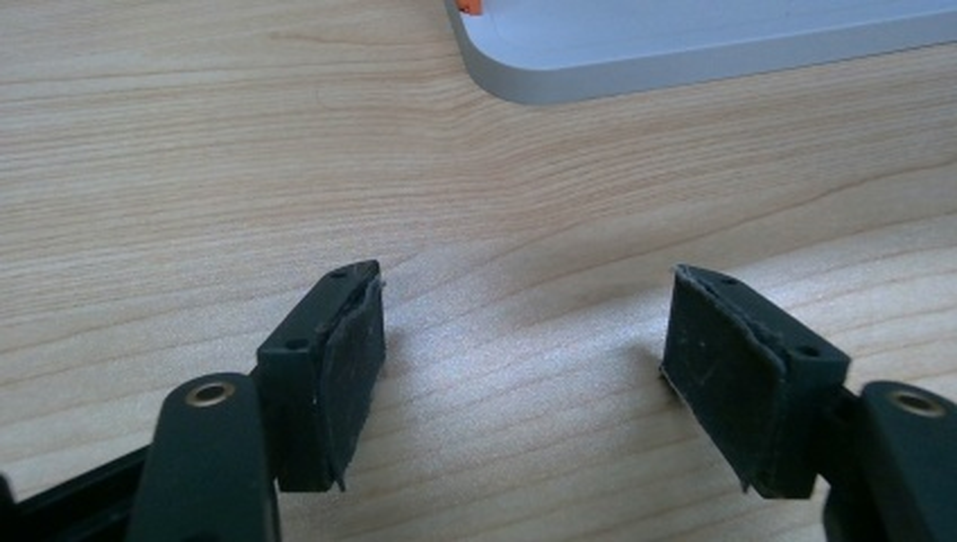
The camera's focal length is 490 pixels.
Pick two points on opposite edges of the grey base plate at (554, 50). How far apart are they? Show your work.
Physical span ≈ 14.4 cm
Opposite edges: (461, 51), (894, 51)
Span in the image = 894 - 461 = 433 px
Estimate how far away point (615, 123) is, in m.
0.144
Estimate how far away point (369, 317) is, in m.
0.084
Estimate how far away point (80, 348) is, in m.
0.107
